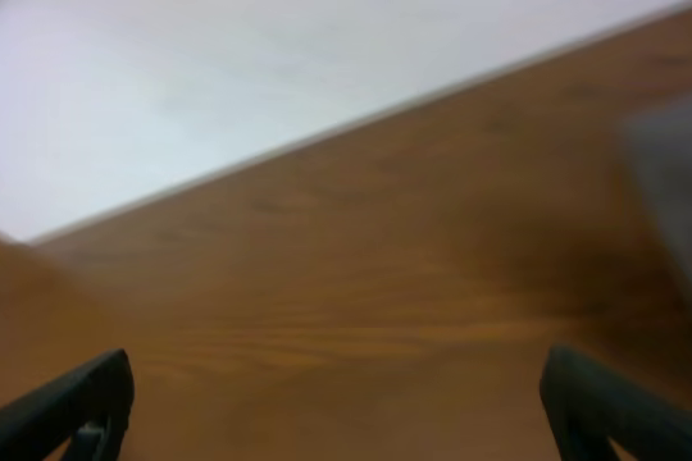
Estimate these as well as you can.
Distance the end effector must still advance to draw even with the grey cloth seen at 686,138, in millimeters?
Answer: Roughly 287 mm
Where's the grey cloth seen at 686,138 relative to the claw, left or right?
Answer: Right
